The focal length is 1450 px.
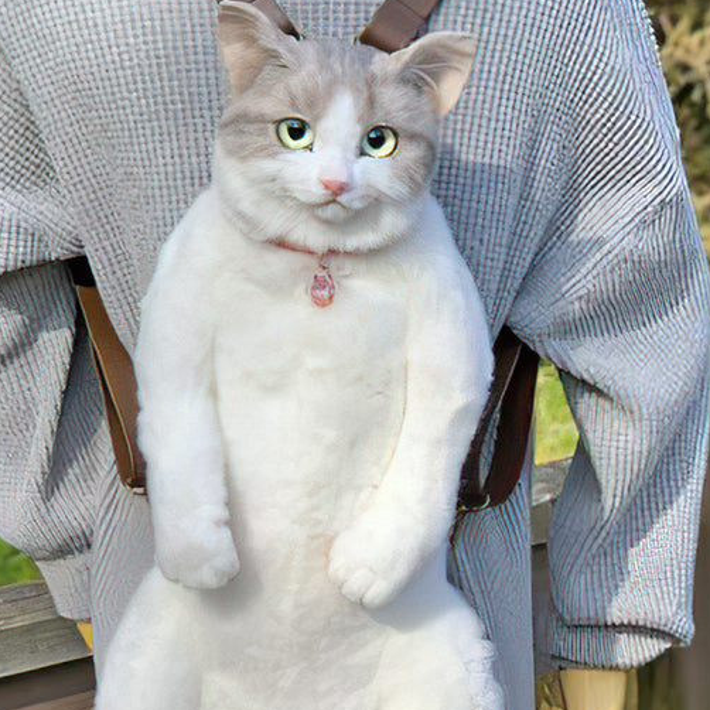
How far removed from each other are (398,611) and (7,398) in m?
0.42

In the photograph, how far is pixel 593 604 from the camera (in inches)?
49.0

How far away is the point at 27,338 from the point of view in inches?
45.8

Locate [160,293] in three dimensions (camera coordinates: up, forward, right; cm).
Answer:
(4, 94, -13)

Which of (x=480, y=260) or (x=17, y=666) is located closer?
(x=480, y=260)

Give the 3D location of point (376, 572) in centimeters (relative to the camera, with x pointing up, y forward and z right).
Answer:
(-14, 91, 1)

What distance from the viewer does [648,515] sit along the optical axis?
1234 mm

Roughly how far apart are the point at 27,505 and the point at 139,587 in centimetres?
21

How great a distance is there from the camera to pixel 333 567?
0.92 meters

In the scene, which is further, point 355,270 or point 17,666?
point 17,666

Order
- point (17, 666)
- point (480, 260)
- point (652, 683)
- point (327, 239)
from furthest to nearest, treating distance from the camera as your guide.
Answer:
point (652, 683) > point (17, 666) > point (480, 260) > point (327, 239)

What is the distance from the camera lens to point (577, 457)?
1.27m

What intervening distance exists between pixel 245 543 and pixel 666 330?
1.40 ft

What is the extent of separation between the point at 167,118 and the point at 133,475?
0.26 m

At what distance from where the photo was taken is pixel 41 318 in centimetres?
116

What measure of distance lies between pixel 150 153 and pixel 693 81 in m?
4.41

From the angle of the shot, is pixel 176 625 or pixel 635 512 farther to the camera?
pixel 635 512

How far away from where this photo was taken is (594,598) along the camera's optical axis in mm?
1244

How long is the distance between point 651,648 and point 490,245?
16.0 inches

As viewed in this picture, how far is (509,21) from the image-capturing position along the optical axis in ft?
3.47

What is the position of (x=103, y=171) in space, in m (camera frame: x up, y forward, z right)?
(0.13, 1.06, -0.18)

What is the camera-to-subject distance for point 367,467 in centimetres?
94

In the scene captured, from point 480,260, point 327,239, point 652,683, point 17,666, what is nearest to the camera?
point 327,239
